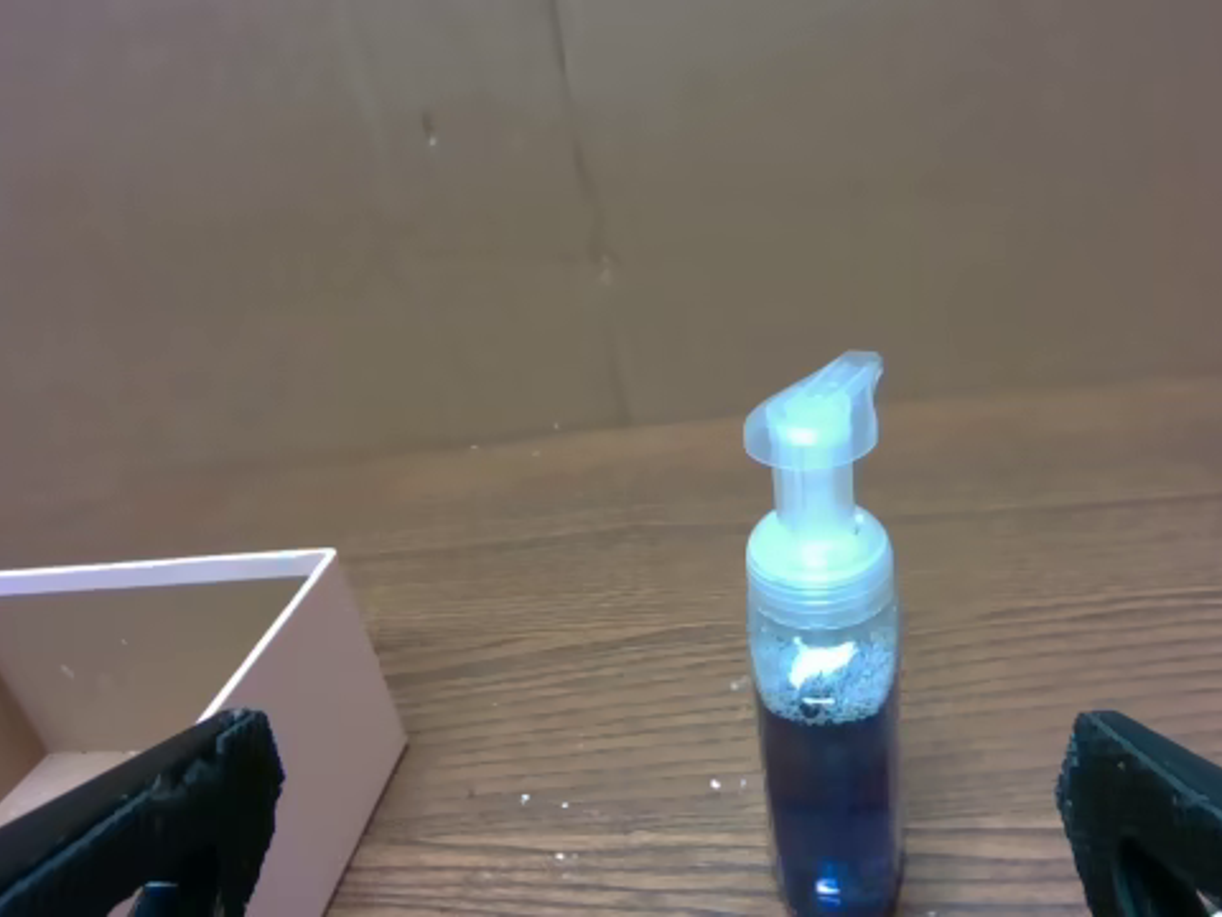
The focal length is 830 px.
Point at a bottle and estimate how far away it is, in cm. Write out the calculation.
Position in the image: (826, 622)
Edge pixels: (749, 637), (899, 632)
Size in pixels = √((899 - 749)² + (637 - 632)²) = 150 px
Physical size ≈ 4.2 cm
Depth = focal length · physical size / size in pixels = 830 · 4.2 / 150 = 23.2 cm
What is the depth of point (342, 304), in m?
0.613
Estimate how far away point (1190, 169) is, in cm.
52.2
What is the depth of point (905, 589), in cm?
41.0
